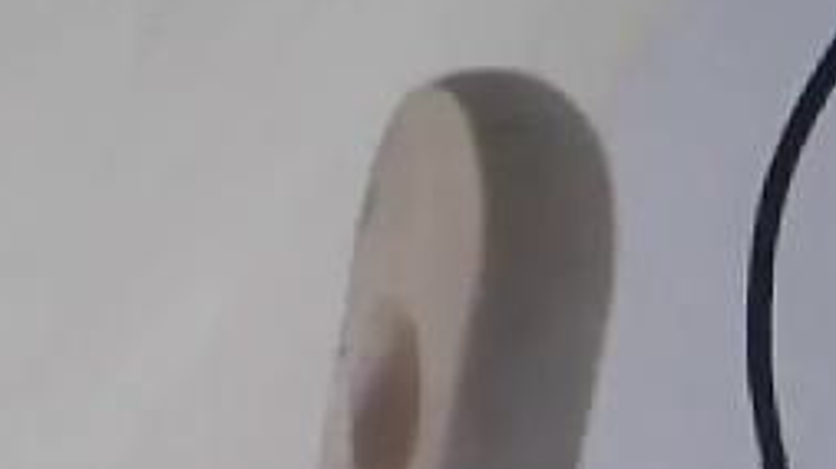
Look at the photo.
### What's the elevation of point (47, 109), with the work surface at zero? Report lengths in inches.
0.0

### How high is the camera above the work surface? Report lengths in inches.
7.9

